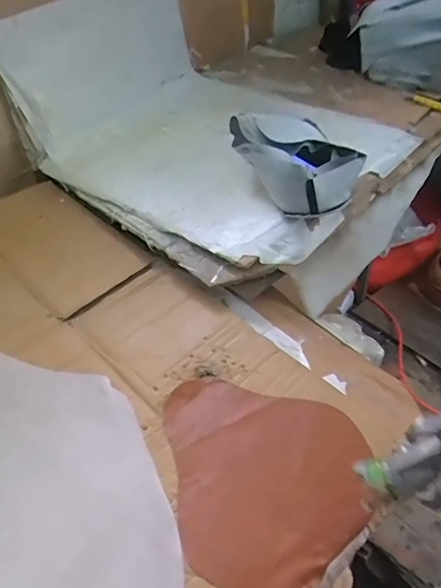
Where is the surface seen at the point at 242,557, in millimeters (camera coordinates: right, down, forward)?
(28, 332, 590)

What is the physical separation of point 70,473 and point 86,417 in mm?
85

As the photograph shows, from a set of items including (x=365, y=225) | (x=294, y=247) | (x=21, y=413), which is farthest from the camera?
(x=365, y=225)

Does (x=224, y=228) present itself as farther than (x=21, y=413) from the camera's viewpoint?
Yes

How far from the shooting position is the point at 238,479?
66.1cm

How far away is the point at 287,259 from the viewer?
0.875m

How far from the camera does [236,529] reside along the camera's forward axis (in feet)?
2.021

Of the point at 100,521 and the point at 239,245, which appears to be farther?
the point at 239,245

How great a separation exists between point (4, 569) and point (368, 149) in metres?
1.061

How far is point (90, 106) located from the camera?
4.068 ft

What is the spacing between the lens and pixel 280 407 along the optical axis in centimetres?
72.1

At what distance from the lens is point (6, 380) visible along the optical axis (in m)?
0.759

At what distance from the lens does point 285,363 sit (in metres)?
0.791

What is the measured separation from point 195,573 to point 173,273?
0.522 m

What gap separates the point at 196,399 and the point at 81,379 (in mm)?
189

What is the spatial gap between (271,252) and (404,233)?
837mm

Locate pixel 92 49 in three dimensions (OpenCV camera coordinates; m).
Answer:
(-0.335, -0.639, 1.220)

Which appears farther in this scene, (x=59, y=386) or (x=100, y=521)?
(x=59, y=386)

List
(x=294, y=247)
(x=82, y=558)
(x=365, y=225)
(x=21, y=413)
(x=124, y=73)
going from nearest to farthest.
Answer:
(x=82, y=558) → (x=21, y=413) → (x=294, y=247) → (x=365, y=225) → (x=124, y=73)

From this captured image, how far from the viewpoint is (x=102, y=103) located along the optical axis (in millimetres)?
1262

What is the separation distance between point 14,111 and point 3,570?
0.996m

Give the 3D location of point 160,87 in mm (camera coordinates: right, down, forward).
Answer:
(-175, -604, 1371)

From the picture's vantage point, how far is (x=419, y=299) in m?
1.655
